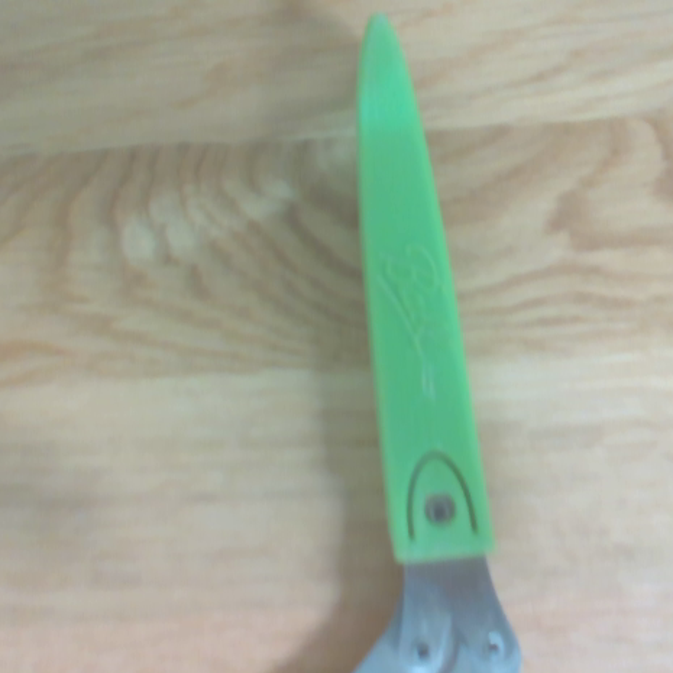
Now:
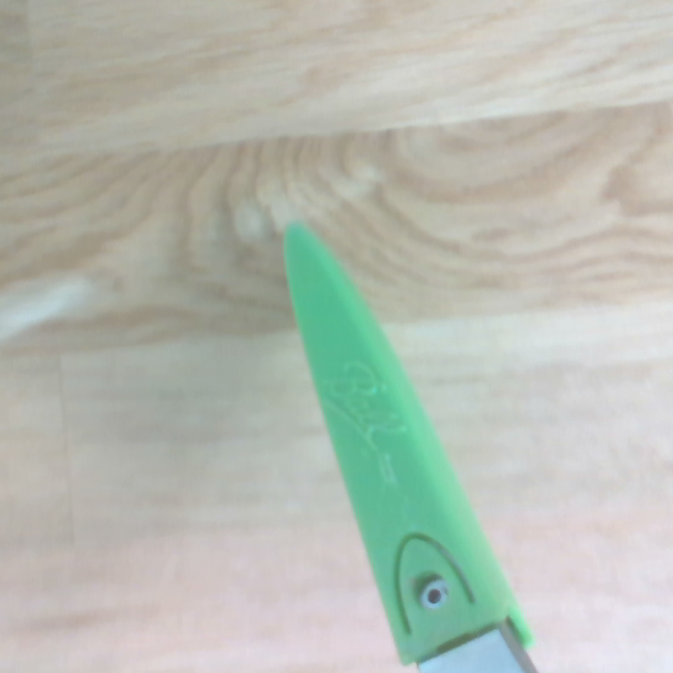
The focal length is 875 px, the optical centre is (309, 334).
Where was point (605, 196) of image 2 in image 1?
[552, 225]
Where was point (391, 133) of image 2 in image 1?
[308, 144]
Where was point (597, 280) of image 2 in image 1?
[541, 323]
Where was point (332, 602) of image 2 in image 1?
out of view
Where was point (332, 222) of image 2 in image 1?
[236, 247]
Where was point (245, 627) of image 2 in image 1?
out of view
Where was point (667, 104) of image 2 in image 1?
[625, 121]
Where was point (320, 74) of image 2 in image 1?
[227, 74]
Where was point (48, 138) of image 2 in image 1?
out of view
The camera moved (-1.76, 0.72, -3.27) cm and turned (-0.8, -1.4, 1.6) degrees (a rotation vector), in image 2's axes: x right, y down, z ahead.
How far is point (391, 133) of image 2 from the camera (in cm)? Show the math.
In image 1: (308, 144)
Lens distortion: small
Without the rotation = (308, 144) rotated by (0.8, 1.4, -1.6) degrees = (324, 131)
Parallax in x = 324 - 391 = -67 px
Pixels from centre = 324 - 309 = 15 px
Depth = (focal length × move right - pixels from centre × move ahead) / parallax = (875 × (-1.76) - 15 × (-3.27)) / (-67) = (-1540 - (-49.05)) / (-67) = -1490.95 / (-67) = 22.3 cm
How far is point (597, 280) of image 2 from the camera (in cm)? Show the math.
In image 1: (541, 323)
Lens distortion: small
Without the rotation = (541, 323) rotated by (0.8, 1.4, -1.6) degrees = (564, 304)
Parallax in x = 564 - 597 = -33 px
Pixels from centre = 564 - 309 = 255 px
Depth = (focal length × move right - pixels from centre × move ahead) / parallax = (875 × (-1.76) - 255 × (-3.27)) / (-33) = (-1540 - (-833.85)) / (-33) = -706.15 / (-33) = 21.4 cm
